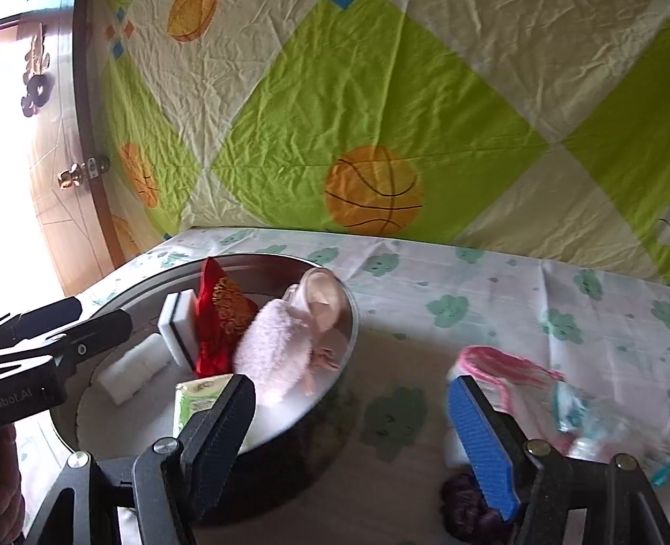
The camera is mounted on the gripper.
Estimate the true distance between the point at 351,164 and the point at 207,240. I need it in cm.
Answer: It comes to 33.7 cm.
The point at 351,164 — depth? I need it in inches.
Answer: 17.8 in from the camera.
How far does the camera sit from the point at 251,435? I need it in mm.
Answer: 211 mm, roughly.
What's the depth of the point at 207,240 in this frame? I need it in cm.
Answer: I'd say 62.1 cm.
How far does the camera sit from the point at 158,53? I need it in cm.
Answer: 47.9 cm.
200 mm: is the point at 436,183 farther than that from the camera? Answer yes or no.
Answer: yes
